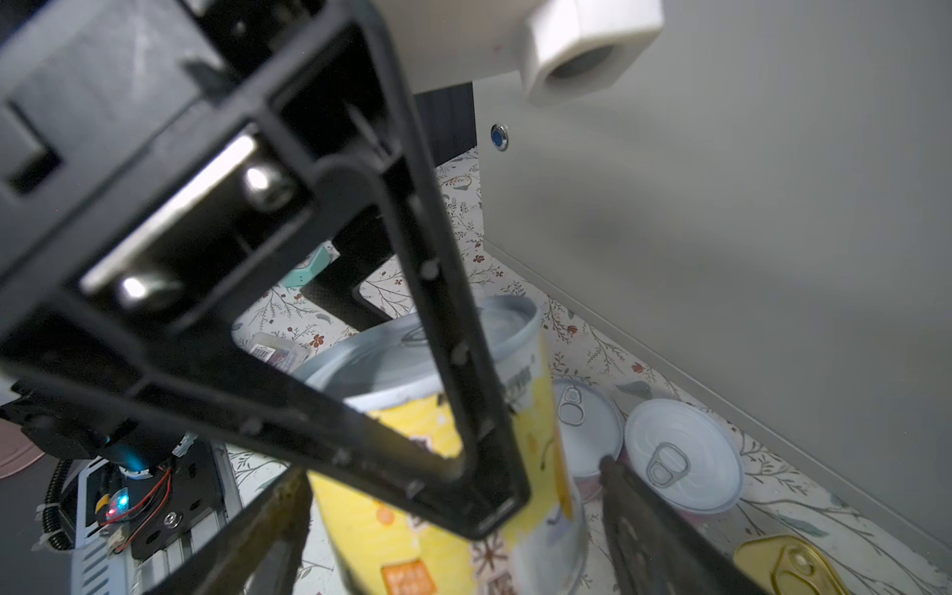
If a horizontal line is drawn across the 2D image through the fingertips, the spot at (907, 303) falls above it.
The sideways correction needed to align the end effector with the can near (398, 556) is 12 mm to the left.
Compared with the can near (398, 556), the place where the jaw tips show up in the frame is higher.
